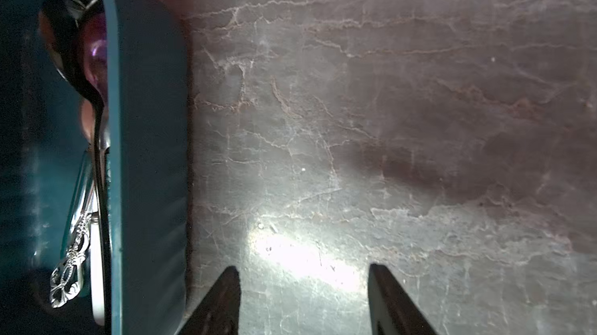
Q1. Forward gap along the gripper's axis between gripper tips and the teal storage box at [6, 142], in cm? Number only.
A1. 10.7

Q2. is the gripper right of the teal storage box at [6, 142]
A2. Yes.

